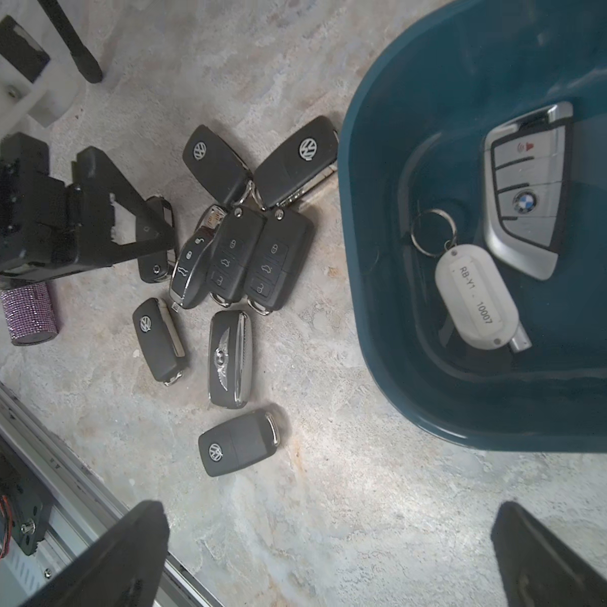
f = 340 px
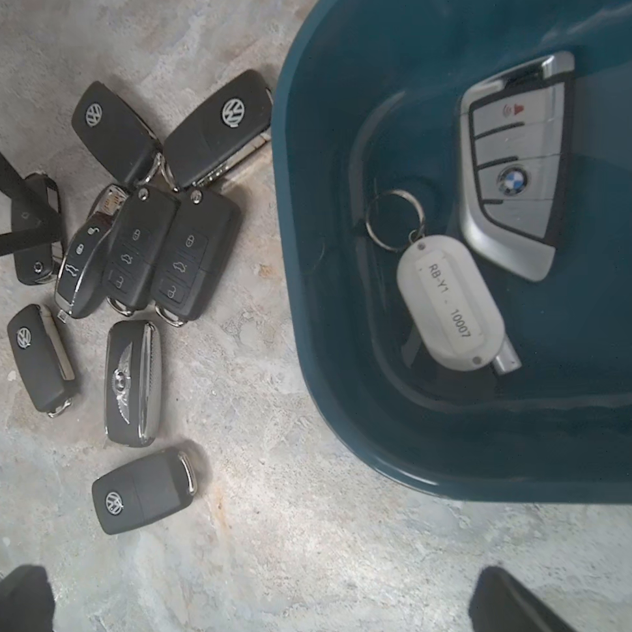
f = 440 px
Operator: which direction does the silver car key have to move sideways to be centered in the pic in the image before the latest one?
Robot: Left
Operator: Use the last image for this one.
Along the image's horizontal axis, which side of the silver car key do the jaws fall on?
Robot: Left
